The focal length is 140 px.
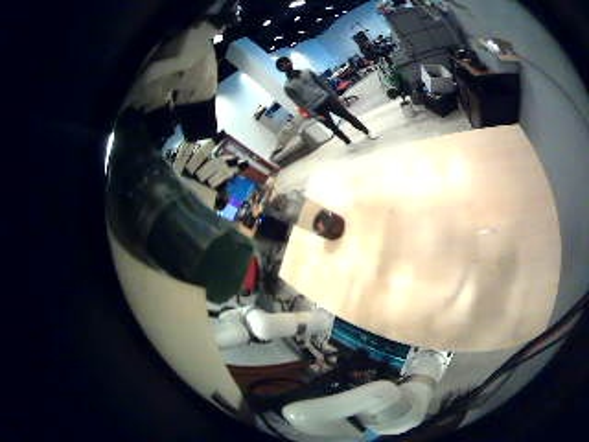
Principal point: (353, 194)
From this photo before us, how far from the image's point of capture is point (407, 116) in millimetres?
1811

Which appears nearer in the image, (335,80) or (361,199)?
(361,199)

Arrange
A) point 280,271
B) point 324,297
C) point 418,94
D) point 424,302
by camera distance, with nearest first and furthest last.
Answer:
point 424,302 → point 324,297 → point 280,271 → point 418,94

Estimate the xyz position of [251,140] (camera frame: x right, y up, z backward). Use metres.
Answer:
(-3.046, 1.595, -3.336)

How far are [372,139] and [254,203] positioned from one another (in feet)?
6.01

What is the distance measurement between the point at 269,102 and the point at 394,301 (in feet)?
18.31

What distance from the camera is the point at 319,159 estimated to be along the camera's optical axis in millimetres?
2749

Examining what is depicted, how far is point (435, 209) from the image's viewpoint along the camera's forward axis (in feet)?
1.33

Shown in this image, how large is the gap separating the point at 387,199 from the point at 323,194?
16.29 inches

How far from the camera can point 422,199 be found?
1.463 ft

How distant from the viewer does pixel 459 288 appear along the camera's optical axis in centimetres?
25.9

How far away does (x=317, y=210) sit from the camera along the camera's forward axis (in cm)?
48.6

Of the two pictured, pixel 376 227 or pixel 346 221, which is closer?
pixel 376 227

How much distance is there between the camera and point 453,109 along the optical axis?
1.37m

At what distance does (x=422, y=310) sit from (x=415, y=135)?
179.6 centimetres

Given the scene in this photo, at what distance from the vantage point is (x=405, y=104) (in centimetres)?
172.5

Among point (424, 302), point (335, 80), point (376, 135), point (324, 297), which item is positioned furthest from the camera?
point (335, 80)

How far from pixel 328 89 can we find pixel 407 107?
43.82 inches

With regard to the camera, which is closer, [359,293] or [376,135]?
[359,293]

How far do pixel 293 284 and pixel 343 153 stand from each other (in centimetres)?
208.5

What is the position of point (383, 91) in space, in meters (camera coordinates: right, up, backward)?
(0.701, 2.424, -2.720)

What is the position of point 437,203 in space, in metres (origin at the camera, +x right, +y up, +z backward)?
(0.273, -0.029, -0.409)

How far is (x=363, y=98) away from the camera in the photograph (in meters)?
3.19
